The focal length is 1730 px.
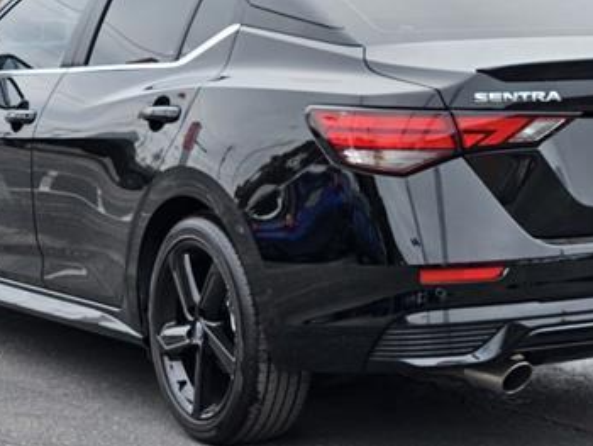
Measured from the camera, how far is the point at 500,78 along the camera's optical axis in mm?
4695

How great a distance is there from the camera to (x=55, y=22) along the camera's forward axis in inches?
253

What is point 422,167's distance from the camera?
4.62 meters

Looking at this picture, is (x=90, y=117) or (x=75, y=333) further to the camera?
(x=75, y=333)

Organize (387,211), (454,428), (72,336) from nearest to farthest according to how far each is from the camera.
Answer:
1. (387,211)
2. (454,428)
3. (72,336)

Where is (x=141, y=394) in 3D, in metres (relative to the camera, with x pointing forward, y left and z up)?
(6.01, 0.54, -0.59)

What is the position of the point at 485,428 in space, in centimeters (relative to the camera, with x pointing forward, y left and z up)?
(549, -60, -65)

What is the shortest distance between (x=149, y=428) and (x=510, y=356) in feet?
4.49

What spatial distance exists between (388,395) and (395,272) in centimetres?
139

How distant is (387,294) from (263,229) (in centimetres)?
46

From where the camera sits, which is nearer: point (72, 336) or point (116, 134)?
point (116, 134)

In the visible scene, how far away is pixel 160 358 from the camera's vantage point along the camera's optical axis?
5.48 m

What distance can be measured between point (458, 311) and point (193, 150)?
3.44 feet

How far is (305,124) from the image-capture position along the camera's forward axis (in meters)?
4.82

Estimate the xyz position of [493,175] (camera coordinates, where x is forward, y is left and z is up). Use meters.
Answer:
(4.67, -0.53, 0.13)

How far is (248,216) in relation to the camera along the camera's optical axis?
16.3 feet

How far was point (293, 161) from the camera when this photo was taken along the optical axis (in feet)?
15.9

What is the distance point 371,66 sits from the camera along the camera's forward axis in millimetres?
4867

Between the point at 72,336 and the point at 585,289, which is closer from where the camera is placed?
the point at 585,289

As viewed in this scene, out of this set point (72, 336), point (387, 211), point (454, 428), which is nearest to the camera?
point (387, 211)

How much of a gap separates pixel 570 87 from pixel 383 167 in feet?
1.89

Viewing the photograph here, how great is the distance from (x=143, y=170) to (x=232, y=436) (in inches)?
36.0

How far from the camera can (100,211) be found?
5.73 m
